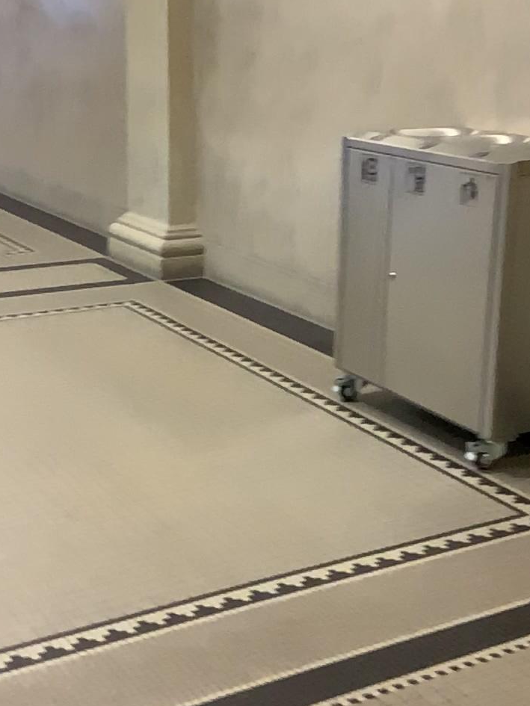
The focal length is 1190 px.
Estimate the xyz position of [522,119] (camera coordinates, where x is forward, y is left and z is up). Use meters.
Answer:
(4.34, -0.94, 0.85)

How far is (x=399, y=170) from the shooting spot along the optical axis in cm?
416

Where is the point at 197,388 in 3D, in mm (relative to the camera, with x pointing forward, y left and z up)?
(4628, 261, -140)

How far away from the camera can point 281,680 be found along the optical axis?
269cm

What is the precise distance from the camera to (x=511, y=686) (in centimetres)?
269

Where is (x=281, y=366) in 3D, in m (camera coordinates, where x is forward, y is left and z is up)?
(4.98, -0.07, -0.06)

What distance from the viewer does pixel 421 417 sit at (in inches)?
173

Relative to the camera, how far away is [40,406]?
4411 millimetres

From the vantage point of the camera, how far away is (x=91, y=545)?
3310 millimetres

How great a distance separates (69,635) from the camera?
285 cm

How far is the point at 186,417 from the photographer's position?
14.2 ft

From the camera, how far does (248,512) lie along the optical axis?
11.6 feet

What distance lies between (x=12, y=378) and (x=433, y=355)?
1.67 meters
